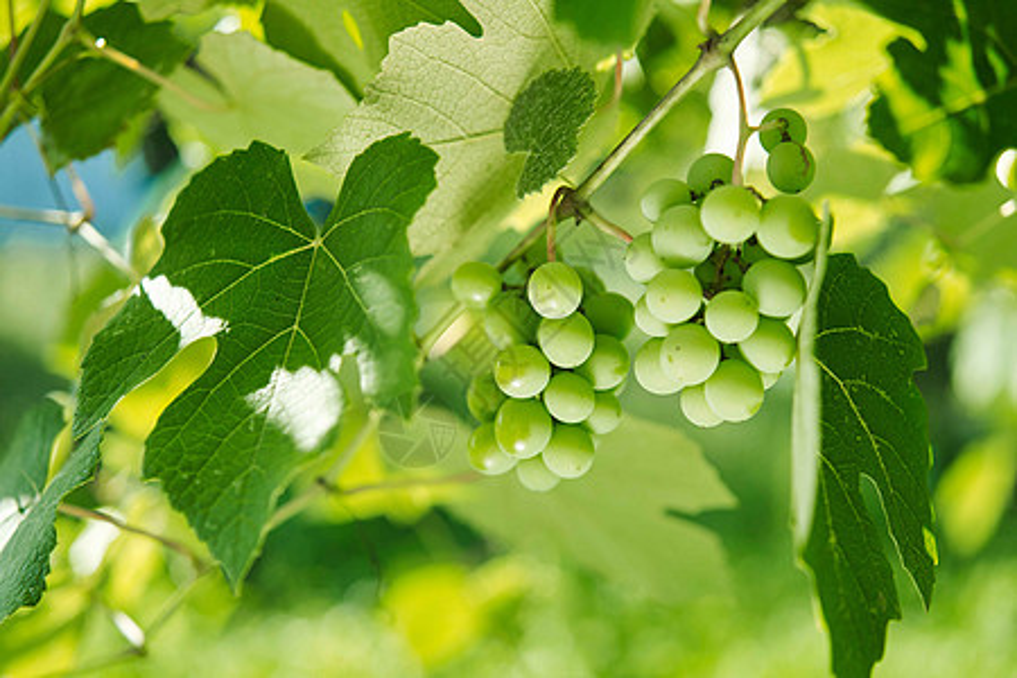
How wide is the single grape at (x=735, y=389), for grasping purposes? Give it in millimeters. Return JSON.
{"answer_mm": 16}
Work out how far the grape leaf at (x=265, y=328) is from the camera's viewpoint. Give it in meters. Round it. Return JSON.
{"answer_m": 0.38}
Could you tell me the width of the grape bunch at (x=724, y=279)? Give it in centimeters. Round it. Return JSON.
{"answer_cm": 5}
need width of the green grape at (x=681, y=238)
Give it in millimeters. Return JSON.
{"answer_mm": 16}
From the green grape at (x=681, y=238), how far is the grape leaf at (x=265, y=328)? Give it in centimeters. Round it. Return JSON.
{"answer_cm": 11}
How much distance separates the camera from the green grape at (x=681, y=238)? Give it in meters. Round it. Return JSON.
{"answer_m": 0.36}
